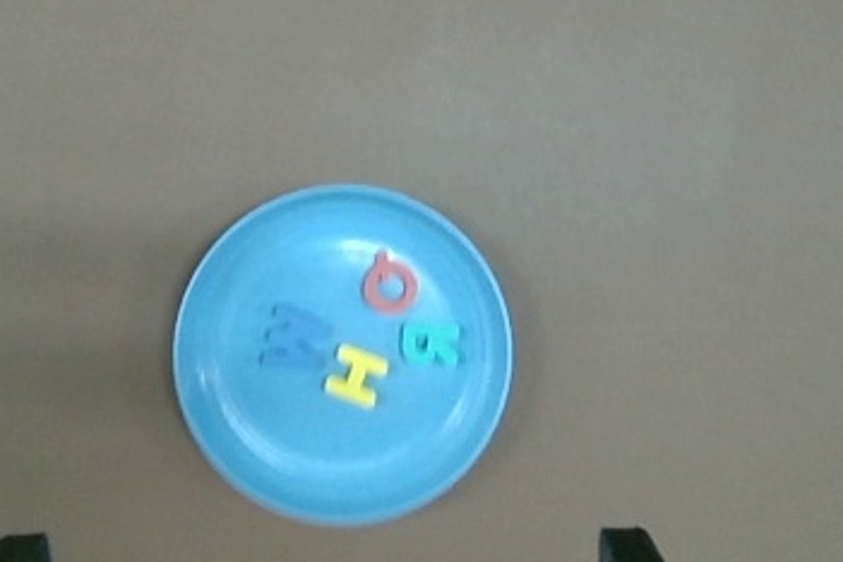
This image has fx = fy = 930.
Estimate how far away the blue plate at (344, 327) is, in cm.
54.5
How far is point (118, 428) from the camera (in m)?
0.56
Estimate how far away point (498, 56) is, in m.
0.56
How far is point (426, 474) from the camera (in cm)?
55.2
